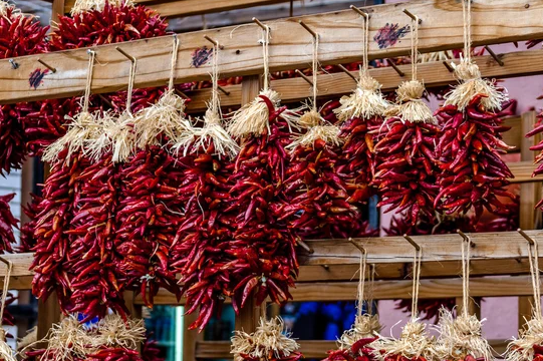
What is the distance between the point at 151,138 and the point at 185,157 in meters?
0.14

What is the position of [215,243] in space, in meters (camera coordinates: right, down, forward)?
(-0.19, 0.21, 3.29)

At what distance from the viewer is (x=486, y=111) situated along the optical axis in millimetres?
3016

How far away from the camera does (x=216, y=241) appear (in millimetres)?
3295

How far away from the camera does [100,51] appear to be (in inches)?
146

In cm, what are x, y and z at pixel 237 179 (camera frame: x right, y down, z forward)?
(-11, 0, 328)

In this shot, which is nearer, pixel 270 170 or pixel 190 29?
pixel 270 170

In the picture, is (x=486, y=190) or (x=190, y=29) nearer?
(x=486, y=190)

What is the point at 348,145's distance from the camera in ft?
10.7

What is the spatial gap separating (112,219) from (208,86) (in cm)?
114

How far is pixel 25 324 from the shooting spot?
308 inches

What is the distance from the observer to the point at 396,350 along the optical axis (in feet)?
9.78

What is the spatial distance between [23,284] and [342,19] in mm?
1976

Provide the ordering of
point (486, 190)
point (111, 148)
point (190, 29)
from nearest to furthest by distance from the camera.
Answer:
point (486, 190)
point (111, 148)
point (190, 29)

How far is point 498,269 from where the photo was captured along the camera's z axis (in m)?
4.08

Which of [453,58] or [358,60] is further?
[453,58]

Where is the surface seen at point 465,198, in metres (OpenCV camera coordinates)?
(0.60, 0.05, 3.02)

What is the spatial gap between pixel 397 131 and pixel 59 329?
1578mm

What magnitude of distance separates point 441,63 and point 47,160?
1604mm

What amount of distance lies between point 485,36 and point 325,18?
552mm

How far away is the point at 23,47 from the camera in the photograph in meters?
4.15

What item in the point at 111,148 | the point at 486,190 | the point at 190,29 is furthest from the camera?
the point at 190,29

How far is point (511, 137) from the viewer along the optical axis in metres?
5.02
